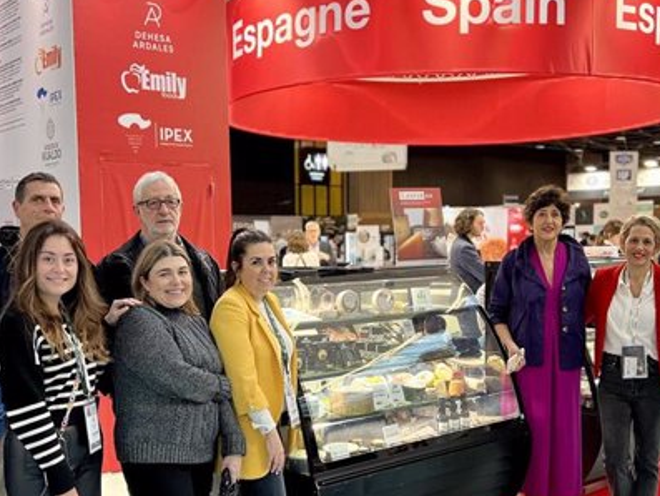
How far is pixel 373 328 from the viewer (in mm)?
3398

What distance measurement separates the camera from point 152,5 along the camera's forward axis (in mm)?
4961

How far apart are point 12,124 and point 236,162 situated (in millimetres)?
15296

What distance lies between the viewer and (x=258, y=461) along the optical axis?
2.46 m

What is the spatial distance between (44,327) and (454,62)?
229cm

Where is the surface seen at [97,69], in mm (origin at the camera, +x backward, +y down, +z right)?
(-4718, -1052, -1378)

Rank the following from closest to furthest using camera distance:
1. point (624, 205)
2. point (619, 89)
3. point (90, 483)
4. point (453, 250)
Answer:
point (90, 483), point (619, 89), point (453, 250), point (624, 205)

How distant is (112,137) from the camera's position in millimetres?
4756

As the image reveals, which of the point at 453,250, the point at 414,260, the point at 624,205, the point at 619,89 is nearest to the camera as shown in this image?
the point at 619,89

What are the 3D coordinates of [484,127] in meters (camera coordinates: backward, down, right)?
(-5.11, -0.76, 0.97)

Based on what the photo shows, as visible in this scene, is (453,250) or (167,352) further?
(453,250)

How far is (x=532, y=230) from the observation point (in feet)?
11.8

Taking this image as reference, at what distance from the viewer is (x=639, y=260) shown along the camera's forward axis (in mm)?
3466

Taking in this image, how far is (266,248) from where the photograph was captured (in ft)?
8.47

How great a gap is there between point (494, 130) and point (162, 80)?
211 centimetres

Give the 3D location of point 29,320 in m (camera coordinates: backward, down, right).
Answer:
(-2.06, 0.19, -0.80)

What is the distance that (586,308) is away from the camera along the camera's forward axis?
359 centimetres

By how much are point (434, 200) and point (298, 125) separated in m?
4.52

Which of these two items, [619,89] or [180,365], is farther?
[619,89]

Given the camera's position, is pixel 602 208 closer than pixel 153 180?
No

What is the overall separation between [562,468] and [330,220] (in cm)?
1674

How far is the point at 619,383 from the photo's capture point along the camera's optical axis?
3.45 m

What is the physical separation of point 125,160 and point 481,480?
2.81 m
